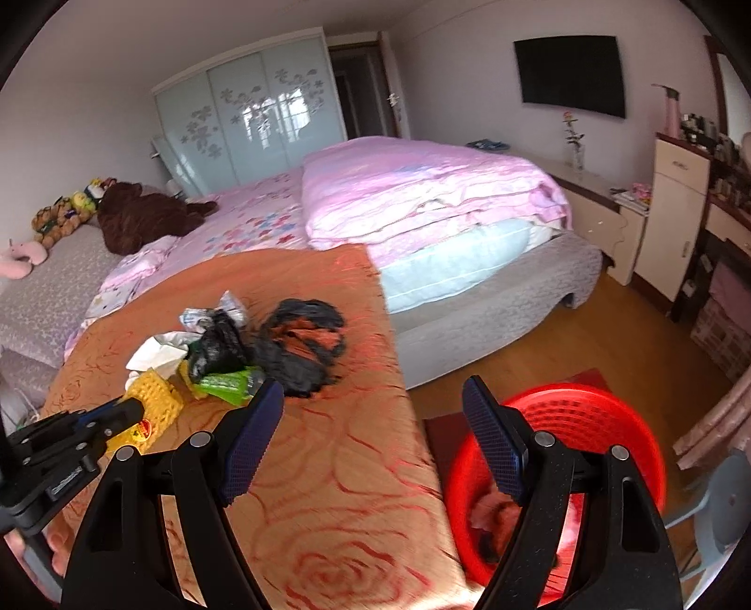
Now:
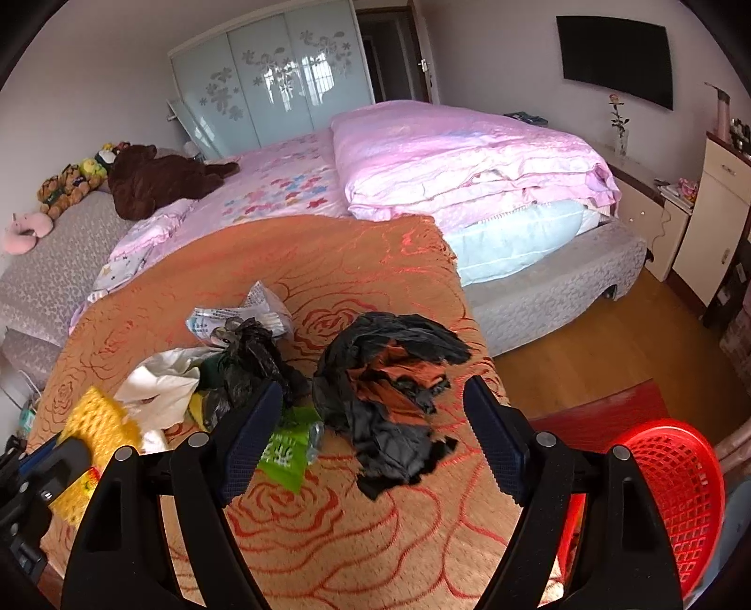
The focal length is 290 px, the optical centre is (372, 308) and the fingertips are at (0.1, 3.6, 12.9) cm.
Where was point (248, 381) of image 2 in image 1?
[217, 344]
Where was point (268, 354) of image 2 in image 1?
[230, 329]
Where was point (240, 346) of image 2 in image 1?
[213, 326]
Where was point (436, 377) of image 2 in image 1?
[333, 341]
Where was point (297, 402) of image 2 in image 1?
[249, 363]
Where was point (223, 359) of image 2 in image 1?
[203, 337]
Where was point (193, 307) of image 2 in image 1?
[184, 309]
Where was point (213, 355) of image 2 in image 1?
[197, 338]
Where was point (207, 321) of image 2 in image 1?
[194, 316]
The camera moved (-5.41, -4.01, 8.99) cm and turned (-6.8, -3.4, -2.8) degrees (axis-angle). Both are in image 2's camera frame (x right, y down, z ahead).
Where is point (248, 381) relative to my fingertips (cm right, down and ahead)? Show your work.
Match in image 1: (217, 344)
Lens distortion: large, but it mostly cancels out here
Corrected for the turn = (217, 344) rotated by (6.8, 3.4, 2.8) degrees = (239, 302)
Shift in y = 302 − 381 = -79 px
Pixels from centre = 302 − 308 = -6 px
Depth = (focal length × move down − pixels from centre × move ahead) ÷ shift = (290 × (-4.01) − (-6) × 8.99) ÷ (-79) = (-1162.9 − (-53.94)) ÷ (-79) = -1108.96 ÷ (-79) = 14.0 cm
Right of the camera ≈ -6.6 cm
Down from the camera ≈ 3.9 cm
Offset = (right, down, depth) − fingertips = (-6.6, 3.9, 14.0) − (0.1, 3.6, 12.9) = (-6.7, 0.3, 1.1) cm
If I closed now, would that point be between the fingertips? no
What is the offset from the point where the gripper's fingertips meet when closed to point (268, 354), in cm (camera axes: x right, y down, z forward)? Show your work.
Match in image 1: (230, 329)
Lens distortion: small
Corrected for the turn = (230, 329) rotated by (6.8, 3.4, 2.8) degrees = (251, 288)
Shift in y = 288 − 354 = -66 px
Pixels from centre = 288 − 308 = -20 px
Depth = (focal length × move down − pixels from centre × move ahead) ÷ shift = (290 × (-4.01) − (-20) × 8.99) ÷ (-66) = (-1162.9 − (-179.8)) ÷ (-66) = -983.1 ÷ (-66) = 14.9 cm
Right of the camera ≈ -5.6 cm
Down from the camera ≈ 2.4 cm
Offset = (right, down, depth) − fingertips = (-5.6, 2.4, 14.9) − (0.1, 3.6, 12.9) = (-5.7, -1.2, 2.0) cm
If I closed now, would that point be between the fingertips? no
